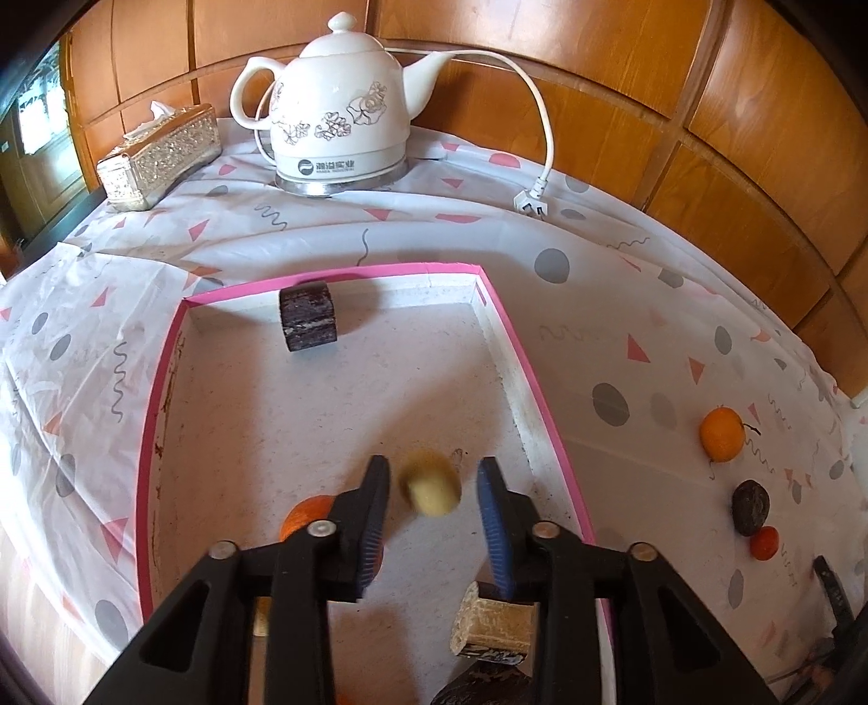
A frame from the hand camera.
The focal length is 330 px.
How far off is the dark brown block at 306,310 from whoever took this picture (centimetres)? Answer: 15.3 cm
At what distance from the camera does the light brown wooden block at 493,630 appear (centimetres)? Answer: 8.9 cm
